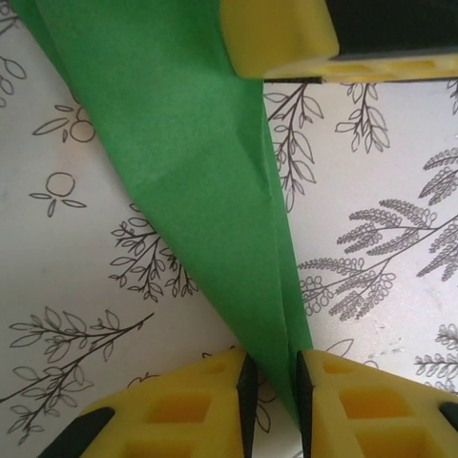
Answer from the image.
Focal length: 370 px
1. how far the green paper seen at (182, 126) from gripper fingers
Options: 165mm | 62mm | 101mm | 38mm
62mm
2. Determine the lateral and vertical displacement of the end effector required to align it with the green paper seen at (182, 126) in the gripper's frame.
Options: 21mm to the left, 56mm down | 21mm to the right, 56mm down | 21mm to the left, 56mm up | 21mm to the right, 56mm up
21mm to the left, 56mm up
